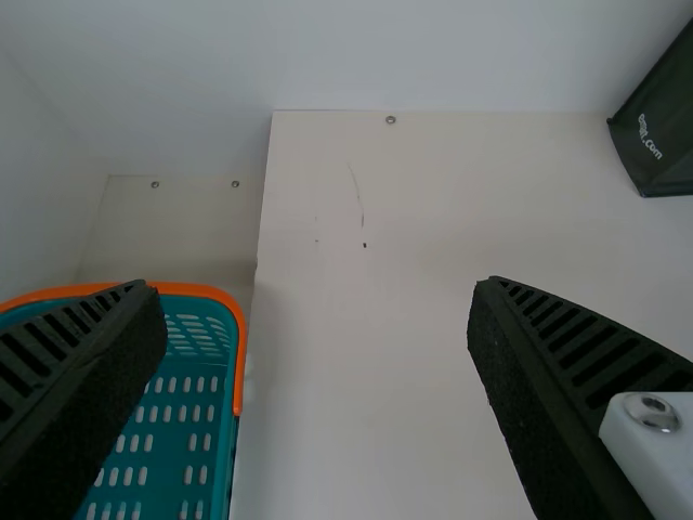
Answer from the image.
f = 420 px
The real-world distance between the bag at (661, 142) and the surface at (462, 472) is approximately 44.7 cm.
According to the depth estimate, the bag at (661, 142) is 50.3 cm from the camera.
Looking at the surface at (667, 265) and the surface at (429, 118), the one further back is the surface at (429, 118).
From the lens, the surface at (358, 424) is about 41.1 cm away.
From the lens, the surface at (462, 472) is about 39.2 cm away.
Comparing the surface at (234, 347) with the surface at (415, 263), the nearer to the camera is the surface at (234, 347).
